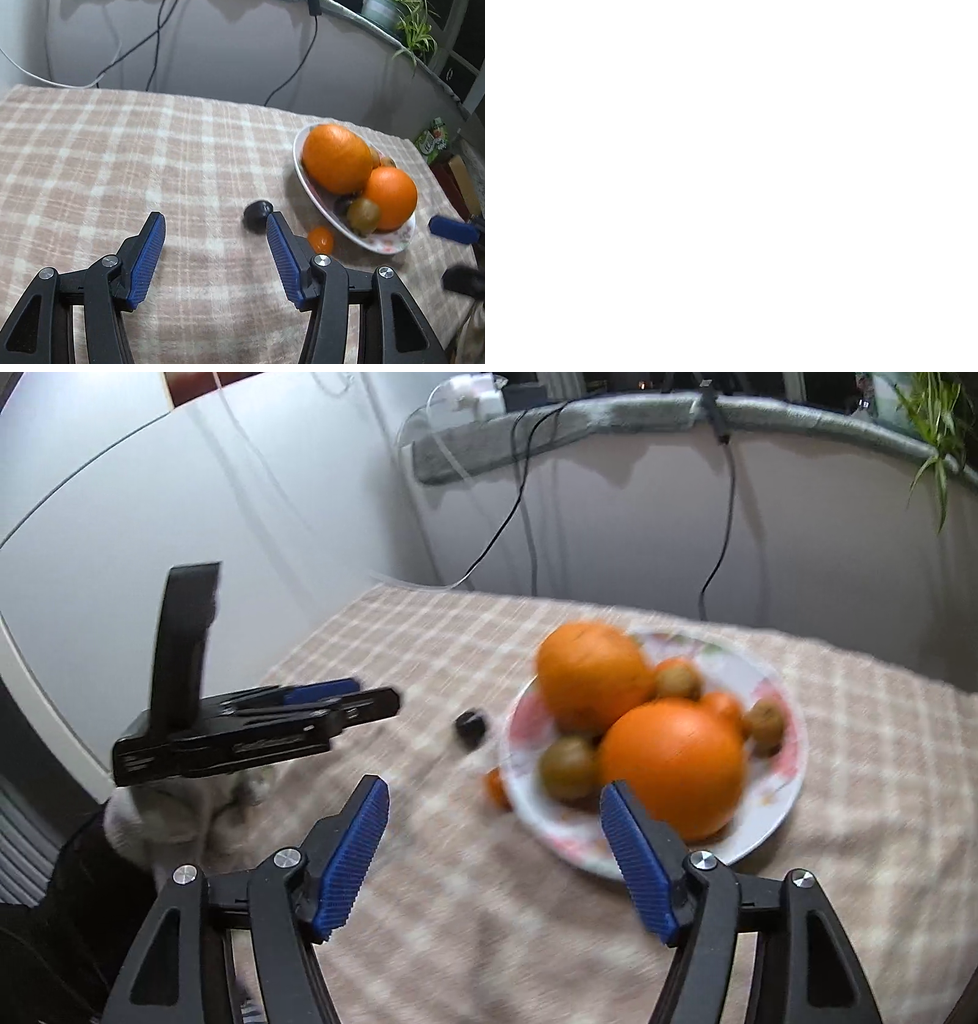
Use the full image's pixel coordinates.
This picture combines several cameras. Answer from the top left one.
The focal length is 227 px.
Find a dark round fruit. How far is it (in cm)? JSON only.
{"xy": [257, 212], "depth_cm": 17.0}
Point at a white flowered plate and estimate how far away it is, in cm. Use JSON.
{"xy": [391, 245], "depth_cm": 15.4}
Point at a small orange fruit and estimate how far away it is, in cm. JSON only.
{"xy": [321, 239], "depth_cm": 16.2}
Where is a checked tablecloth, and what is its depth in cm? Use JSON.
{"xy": [91, 170], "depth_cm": 18.0}
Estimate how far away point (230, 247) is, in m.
0.163
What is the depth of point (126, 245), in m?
0.088
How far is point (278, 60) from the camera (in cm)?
41.9
